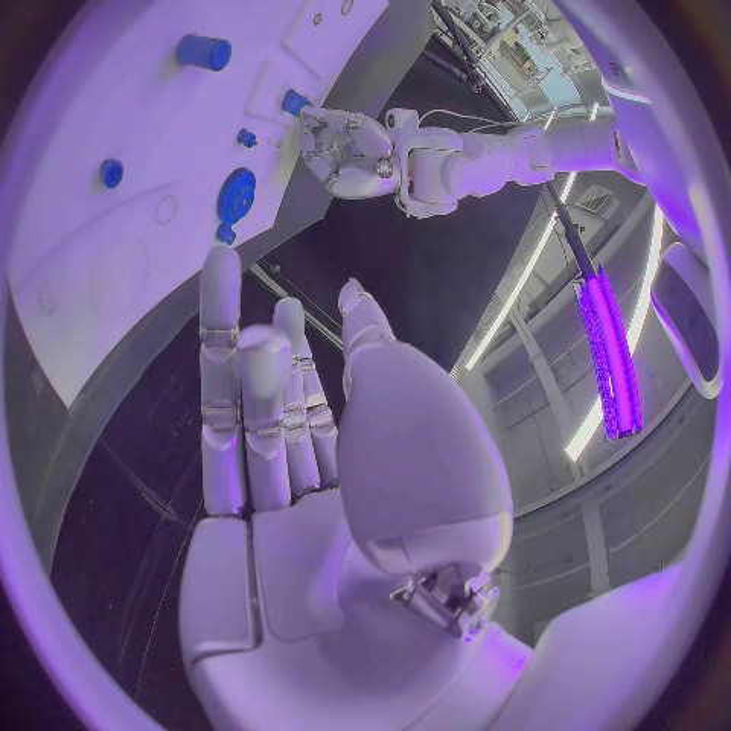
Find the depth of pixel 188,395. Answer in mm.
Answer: 570 millimeters
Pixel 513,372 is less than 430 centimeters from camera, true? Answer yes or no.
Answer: yes
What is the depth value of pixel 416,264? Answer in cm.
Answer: 105.4 centimeters
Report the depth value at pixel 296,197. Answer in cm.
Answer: 36.6 centimeters
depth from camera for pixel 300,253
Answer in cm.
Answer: 95.0 centimeters
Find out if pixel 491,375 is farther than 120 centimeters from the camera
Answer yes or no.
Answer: yes
